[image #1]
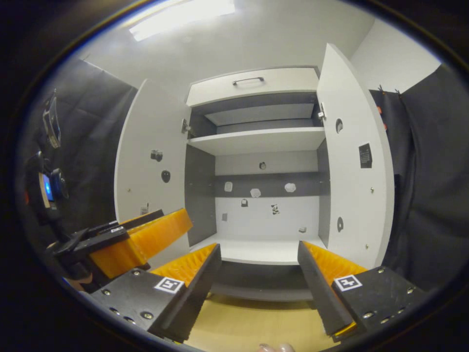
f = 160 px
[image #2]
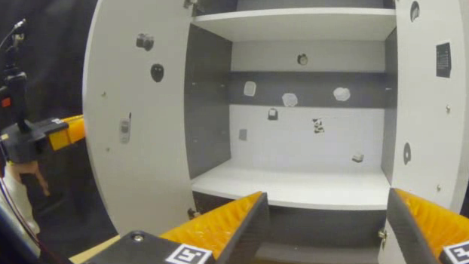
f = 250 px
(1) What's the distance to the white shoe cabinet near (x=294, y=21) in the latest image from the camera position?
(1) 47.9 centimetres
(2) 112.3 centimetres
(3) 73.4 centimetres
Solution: 1
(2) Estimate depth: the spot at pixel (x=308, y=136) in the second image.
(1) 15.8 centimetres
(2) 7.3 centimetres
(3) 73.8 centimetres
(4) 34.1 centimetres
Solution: 3
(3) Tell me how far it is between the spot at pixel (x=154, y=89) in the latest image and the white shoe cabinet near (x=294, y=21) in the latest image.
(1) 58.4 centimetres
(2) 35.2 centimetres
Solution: 2
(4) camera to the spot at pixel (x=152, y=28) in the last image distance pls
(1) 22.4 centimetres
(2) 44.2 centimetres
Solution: 2
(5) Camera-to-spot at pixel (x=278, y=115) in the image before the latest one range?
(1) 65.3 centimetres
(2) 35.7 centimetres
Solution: 1
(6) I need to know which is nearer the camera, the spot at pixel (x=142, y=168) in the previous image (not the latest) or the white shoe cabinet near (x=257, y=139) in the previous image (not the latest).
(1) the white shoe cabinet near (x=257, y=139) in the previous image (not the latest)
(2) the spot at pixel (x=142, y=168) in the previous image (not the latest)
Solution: 2
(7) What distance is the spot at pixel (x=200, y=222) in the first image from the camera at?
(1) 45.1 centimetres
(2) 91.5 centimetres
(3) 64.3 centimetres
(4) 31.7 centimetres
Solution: 3
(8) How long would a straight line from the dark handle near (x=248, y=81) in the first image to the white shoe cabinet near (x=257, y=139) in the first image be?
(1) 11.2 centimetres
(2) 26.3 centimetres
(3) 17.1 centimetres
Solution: 2
